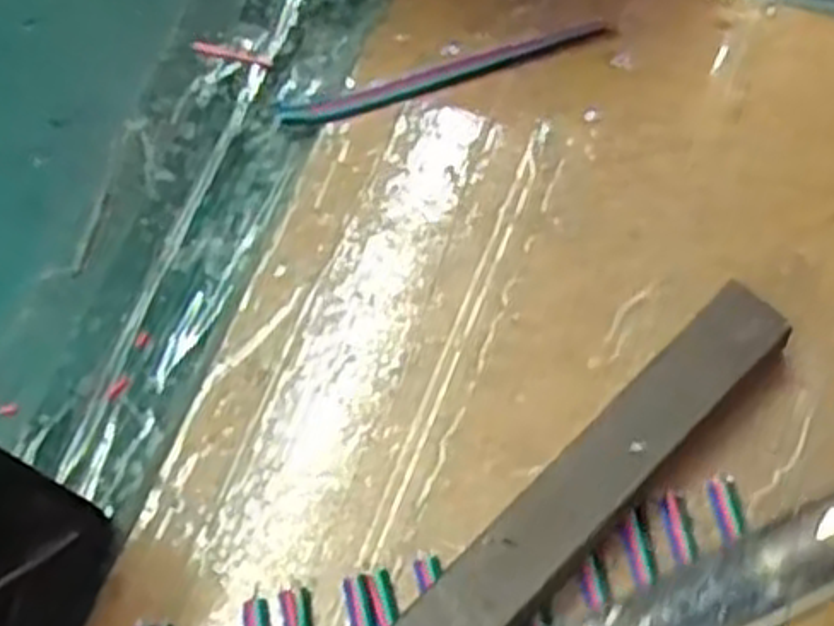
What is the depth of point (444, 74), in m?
0.325
